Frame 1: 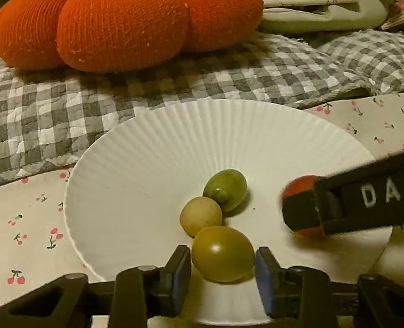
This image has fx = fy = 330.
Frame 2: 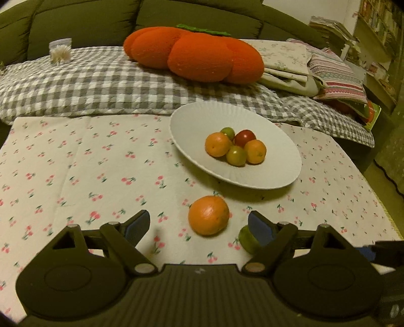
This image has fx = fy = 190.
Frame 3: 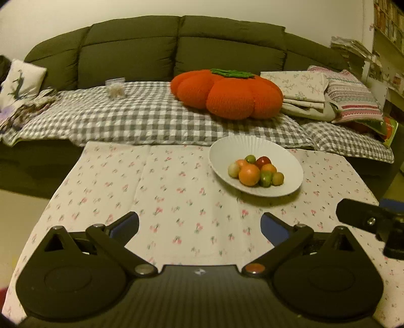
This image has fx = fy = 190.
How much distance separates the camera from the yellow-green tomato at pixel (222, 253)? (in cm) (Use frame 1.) Looks like 14.6 cm.
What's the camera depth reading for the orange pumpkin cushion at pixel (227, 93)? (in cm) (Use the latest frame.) Roughly 44.6 cm from the viewpoint.
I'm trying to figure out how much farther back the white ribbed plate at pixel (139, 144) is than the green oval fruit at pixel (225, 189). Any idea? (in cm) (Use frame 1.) The white ribbed plate at pixel (139, 144) is 3.7 cm farther back.
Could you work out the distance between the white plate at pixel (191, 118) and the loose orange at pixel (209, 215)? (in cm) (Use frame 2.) Around 17.9 cm.
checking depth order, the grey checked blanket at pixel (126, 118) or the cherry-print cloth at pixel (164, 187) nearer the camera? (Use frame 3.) The cherry-print cloth, it seems.
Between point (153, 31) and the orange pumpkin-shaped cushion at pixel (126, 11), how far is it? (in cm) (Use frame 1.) Best guess: 3.1 cm.
